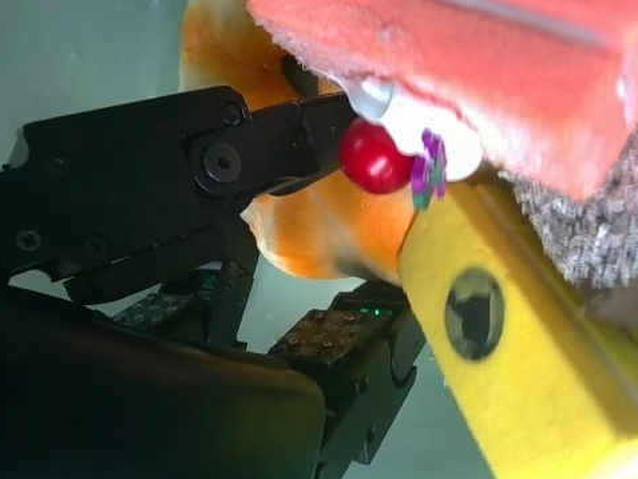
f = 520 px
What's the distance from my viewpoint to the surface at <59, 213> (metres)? Estimated at 0.093 m.
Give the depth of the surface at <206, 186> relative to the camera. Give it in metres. The camera is 0.109 m from the surface at <206, 186>.
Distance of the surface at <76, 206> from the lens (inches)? Estimated at 3.7 in.
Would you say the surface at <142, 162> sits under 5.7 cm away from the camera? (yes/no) no
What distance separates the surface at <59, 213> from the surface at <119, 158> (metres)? Around 0.015 m, point to point.
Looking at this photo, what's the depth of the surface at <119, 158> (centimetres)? Roughly 9.9 cm.
